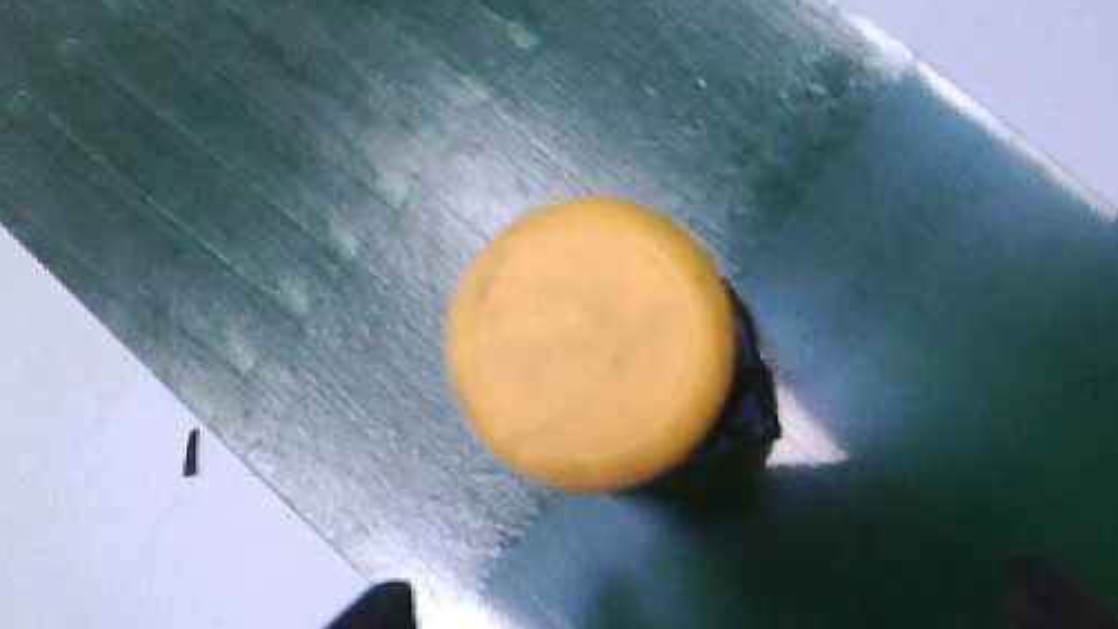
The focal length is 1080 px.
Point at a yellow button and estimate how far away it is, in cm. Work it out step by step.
Position in the image: (590, 316)
Endpoints: (591, 198), (591, 490)
Size in pixels = 490 - 198 = 292 px
True size ≈ 3.7 cm
Depth = focal length × true size / size in pixels = 1080 × 3.7 / 292 = 13.7 cm
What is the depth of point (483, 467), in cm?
20.8
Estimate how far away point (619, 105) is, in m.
0.210
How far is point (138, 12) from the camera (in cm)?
22.5
